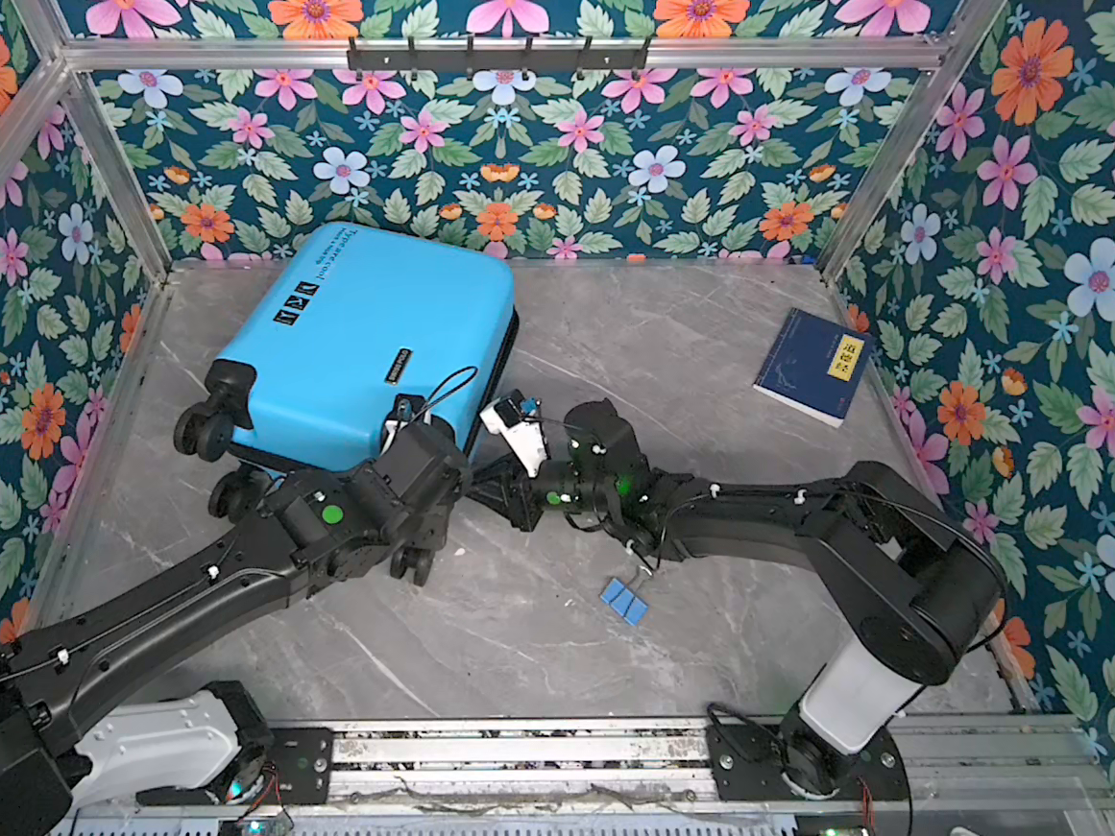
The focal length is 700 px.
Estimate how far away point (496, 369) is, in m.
0.934
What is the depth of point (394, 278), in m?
0.921
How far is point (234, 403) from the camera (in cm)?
82.7
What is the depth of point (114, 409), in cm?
109.9
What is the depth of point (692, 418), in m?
1.031
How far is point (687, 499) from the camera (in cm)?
66.3
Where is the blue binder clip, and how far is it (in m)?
(615, 594), 0.854 m
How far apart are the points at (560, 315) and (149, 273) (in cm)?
72.2
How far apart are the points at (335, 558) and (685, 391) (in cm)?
71.6
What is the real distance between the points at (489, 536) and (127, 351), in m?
0.683
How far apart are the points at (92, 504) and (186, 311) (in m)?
0.341
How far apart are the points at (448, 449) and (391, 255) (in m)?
0.431
